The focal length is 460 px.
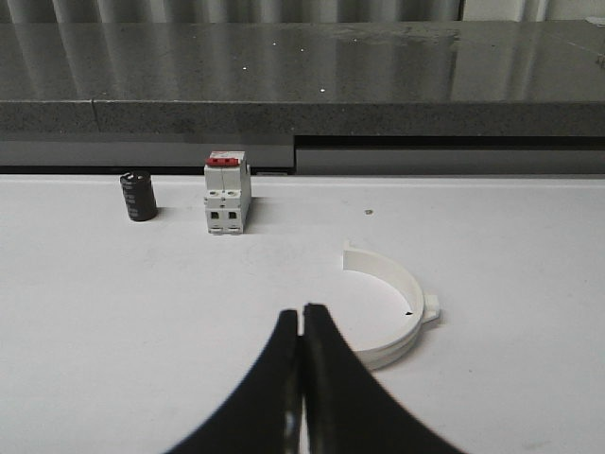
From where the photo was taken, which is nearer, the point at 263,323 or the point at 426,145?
the point at 263,323

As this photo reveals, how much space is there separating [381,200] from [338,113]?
0.110 m

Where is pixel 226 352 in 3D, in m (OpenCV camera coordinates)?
(-0.053, 0.098, 0.337)

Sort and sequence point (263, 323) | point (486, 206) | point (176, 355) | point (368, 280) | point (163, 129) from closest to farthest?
1. point (176, 355)
2. point (263, 323)
3. point (368, 280)
4. point (486, 206)
5. point (163, 129)

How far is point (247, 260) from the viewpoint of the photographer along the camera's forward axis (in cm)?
43.3

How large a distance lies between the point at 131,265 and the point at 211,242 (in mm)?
76

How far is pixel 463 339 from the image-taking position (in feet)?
1.131

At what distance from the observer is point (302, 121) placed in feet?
1.754

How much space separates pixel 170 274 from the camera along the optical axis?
1.364 feet

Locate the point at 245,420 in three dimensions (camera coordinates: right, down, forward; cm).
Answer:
(-0.8, 3.0, 6.9)

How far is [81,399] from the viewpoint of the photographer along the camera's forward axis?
0.998 ft

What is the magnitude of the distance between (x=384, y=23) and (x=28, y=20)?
2.605 ft

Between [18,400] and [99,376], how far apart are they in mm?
50

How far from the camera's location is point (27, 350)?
1.120 feet

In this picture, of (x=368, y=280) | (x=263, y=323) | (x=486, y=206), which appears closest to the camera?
(x=263, y=323)

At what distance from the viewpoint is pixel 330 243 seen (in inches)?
17.93

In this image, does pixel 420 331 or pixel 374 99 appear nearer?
pixel 420 331

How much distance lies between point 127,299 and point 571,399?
33.2cm

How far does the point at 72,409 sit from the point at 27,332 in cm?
9.2

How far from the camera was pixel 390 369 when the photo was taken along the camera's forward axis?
32.2 centimetres

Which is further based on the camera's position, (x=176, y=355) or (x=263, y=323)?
(x=263, y=323)

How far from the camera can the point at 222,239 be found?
0.464 m

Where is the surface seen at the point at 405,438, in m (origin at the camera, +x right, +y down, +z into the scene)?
(0.014, 0.030, 0.062)
